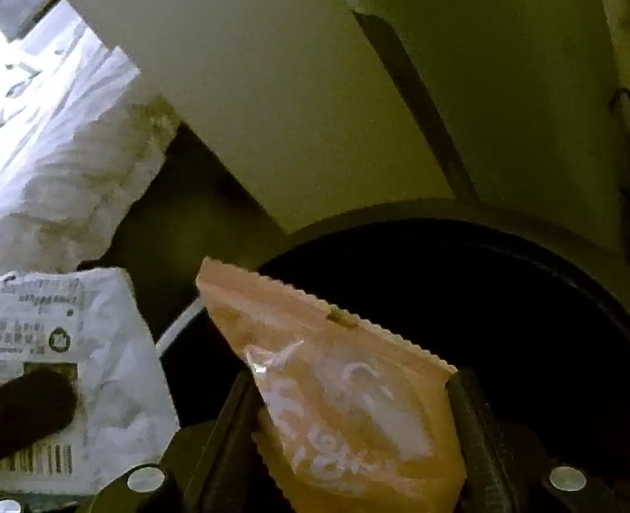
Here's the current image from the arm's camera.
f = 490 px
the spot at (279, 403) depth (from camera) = 10.2 cm.
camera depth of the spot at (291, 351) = 10.7 cm.
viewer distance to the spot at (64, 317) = 13.6 cm.
